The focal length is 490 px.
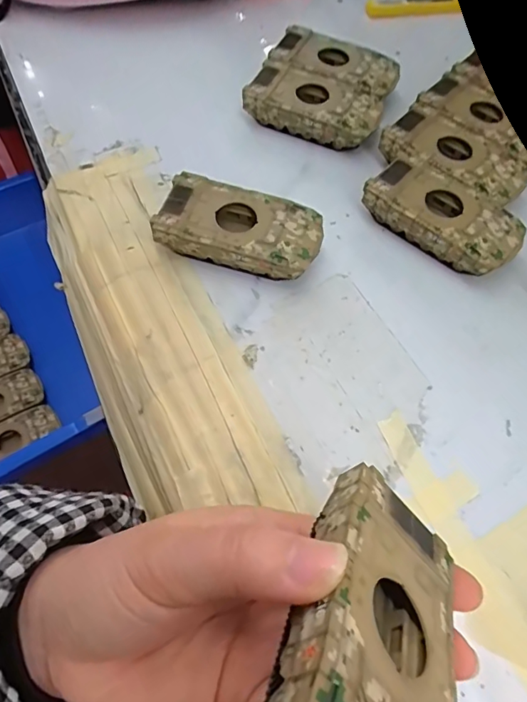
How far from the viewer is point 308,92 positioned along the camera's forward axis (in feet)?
1.18

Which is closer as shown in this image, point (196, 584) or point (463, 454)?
point (196, 584)

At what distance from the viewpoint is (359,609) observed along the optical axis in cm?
12.5

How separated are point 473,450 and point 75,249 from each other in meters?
0.26

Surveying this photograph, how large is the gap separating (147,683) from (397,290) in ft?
0.78

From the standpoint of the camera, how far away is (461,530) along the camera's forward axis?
23.5cm

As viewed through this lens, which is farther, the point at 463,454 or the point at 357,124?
the point at 357,124

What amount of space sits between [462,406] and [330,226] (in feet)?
0.47

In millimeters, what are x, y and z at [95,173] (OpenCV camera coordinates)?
(-116, -123, 337)

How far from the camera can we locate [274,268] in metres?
0.28

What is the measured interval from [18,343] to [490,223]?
1.691ft

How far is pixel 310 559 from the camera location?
0.13 meters

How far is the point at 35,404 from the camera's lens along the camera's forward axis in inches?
21.35

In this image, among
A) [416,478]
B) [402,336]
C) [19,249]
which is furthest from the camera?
[19,249]

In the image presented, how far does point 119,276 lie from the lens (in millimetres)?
287

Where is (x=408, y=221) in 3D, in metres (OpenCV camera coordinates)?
(0.091, -0.081, 0.304)

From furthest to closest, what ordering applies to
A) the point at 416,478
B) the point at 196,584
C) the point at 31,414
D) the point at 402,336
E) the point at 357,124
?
the point at 31,414 → the point at 357,124 → the point at 402,336 → the point at 416,478 → the point at 196,584

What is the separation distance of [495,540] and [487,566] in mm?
13

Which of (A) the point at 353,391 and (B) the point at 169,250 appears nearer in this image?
(A) the point at 353,391

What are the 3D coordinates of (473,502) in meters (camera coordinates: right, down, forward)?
(0.104, 0.075, 0.242)

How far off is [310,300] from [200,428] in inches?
4.14

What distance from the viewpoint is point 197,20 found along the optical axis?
16.81 inches

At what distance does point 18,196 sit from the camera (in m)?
0.65
